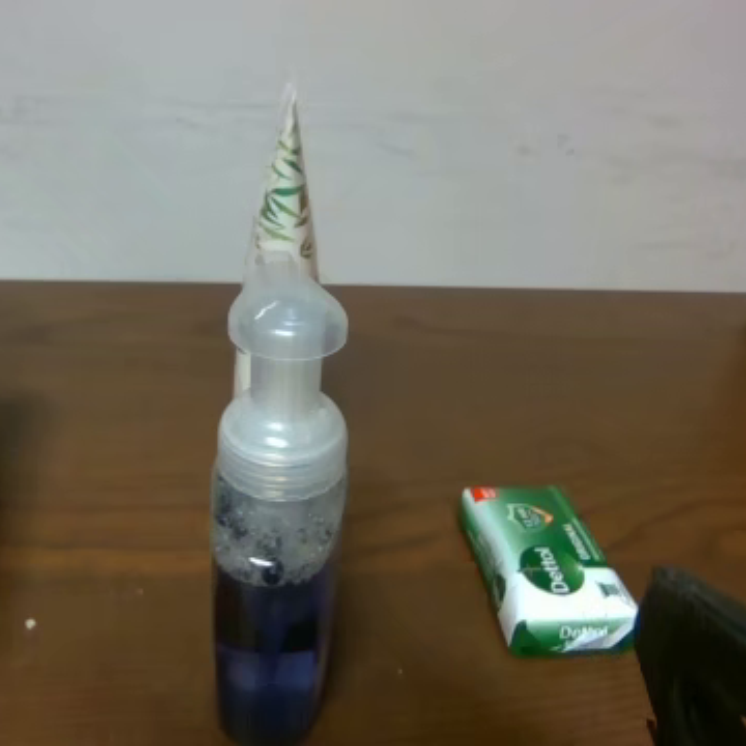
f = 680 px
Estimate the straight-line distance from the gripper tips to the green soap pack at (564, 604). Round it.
It's 23 cm.
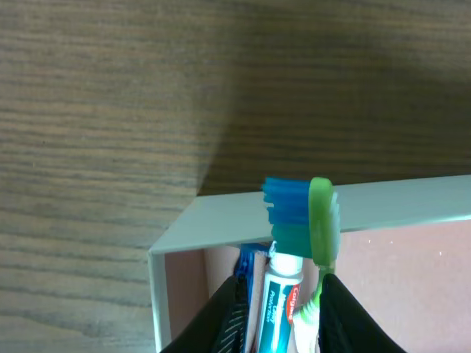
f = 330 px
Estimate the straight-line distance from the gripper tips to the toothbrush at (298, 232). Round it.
It's 2 cm.
